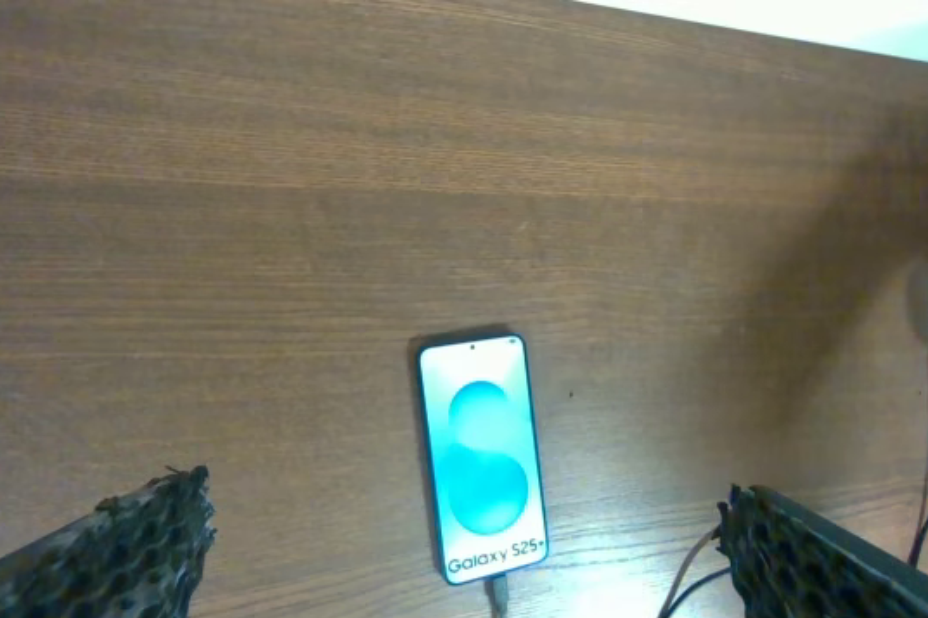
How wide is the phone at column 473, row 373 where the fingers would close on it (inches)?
2.9 inches
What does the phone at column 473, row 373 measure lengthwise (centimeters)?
15.6 centimeters
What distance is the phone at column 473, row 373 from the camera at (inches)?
14.6 inches
